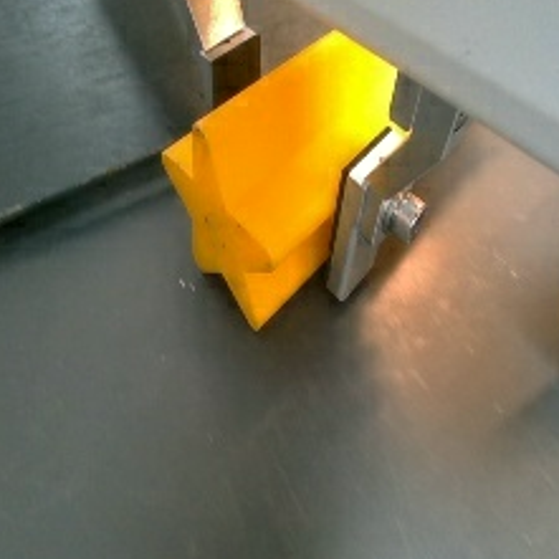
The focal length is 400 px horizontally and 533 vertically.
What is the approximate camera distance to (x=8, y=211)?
15.3cm

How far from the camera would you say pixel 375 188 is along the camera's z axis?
0.341 ft

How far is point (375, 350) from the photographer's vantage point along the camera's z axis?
5.17 inches

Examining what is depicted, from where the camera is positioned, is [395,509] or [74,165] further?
[74,165]

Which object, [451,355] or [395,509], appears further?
[451,355]

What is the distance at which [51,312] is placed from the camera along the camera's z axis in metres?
0.140

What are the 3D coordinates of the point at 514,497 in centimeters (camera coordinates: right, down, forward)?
(6.3, 4.4, 10.7)

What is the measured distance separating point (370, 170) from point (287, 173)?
0.025 metres

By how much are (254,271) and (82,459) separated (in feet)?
0.215

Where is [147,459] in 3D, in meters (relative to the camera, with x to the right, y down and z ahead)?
(-0.038, 0.039, 0.113)

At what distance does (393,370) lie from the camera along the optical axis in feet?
0.418

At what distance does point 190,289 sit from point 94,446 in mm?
51

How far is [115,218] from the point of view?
6.53 inches

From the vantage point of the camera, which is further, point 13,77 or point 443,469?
point 13,77

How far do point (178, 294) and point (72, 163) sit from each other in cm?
6.6

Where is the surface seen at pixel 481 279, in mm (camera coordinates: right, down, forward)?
(73, 0, 146)

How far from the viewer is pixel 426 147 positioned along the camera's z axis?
97 mm

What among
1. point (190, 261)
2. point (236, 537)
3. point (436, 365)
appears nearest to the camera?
point (236, 537)

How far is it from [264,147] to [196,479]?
7.5cm

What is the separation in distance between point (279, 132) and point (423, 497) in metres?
0.088

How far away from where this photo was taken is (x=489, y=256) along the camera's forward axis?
5.97 inches

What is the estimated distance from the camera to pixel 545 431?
0.383ft

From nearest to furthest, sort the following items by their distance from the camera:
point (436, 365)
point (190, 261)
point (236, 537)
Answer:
point (236, 537) < point (436, 365) < point (190, 261)
